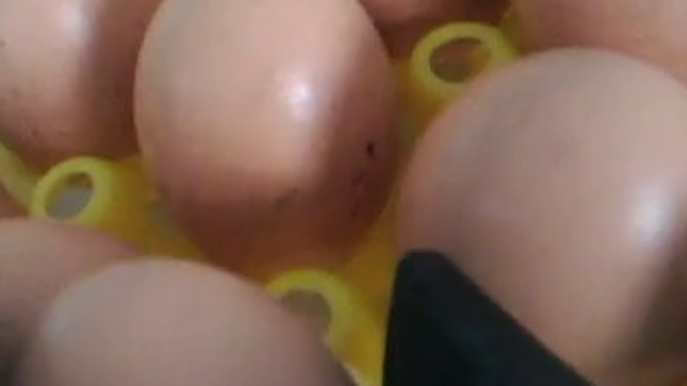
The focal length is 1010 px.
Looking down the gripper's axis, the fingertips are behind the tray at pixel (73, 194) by 4.8 cm.
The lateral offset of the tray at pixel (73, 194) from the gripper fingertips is 2.0 cm left.
